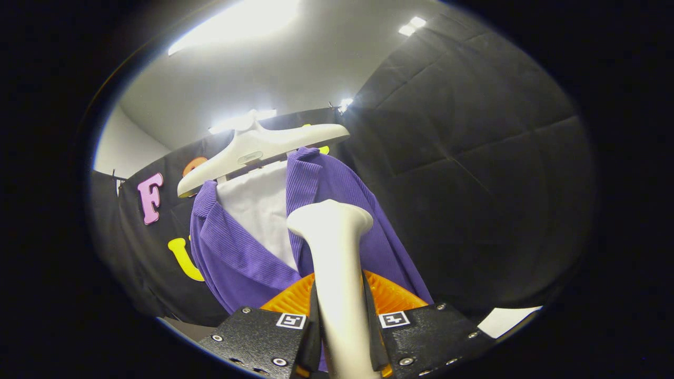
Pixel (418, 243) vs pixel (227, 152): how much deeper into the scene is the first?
0.479 m
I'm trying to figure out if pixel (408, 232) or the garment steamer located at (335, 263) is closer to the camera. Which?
the garment steamer located at (335, 263)
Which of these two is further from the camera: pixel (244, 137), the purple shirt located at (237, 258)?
pixel (244, 137)
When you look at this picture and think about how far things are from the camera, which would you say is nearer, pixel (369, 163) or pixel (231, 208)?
pixel (231, 208)
